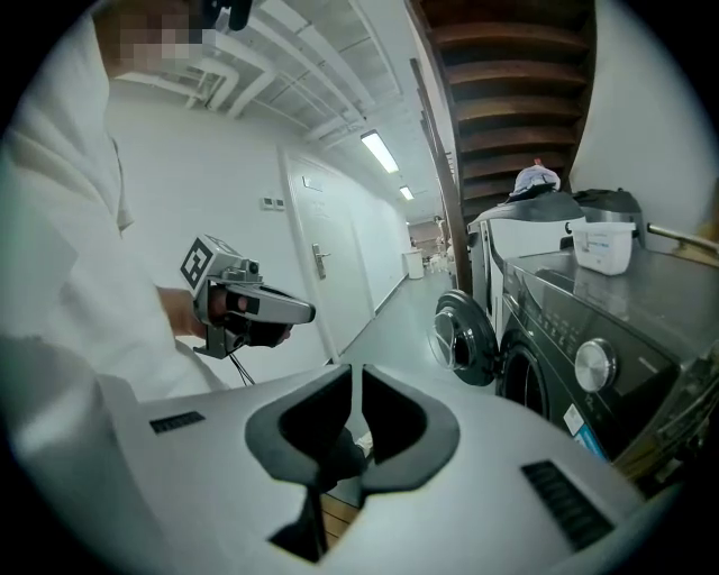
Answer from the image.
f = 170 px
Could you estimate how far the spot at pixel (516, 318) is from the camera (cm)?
36.6 cm
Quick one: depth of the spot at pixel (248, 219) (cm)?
97.9 cm
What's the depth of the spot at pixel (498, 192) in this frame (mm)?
1321 mm
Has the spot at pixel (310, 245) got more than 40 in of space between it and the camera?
Yes
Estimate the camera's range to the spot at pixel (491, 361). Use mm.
523 mm
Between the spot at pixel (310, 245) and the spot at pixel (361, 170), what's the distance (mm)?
2315 mm
